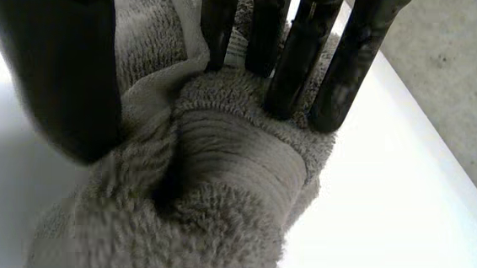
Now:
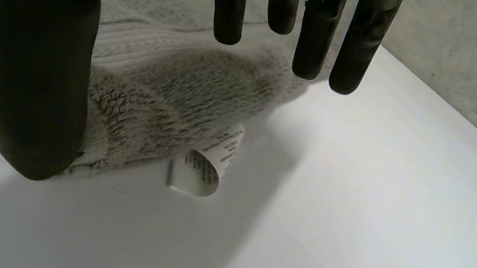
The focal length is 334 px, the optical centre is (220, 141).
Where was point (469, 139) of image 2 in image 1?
out of view
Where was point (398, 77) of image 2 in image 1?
[440, 159]
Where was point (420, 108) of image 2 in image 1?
[454, 193]
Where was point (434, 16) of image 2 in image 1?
out of view
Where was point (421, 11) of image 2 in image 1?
out of view
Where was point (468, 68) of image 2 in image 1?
out of view
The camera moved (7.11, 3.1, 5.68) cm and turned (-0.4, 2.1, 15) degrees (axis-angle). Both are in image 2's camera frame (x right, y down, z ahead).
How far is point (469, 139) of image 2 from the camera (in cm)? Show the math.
Same point in image 1: out of view, so can't triangulate
Estimated depth ≈ 50.4 cm
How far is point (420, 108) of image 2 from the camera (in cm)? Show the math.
Same point in image 1: (454, 193)
Lens distortion: small
Corrected for the turn = (454, 193) rotated by (0.4, -2.1, -15) degrees = (441, 130)
Disparity in y = 130 - 108 = 22 px
Pixels from centre = 130 - 141 = -11 px
Depth = (focal length * move down - pixels from centre * move ahead) / disparity = (334 * 3.1 - (-11) * 5.68) / 22 = (1035.4 - (-62.48)) / 22 = 1097.88 / 22 = 49.9 cm
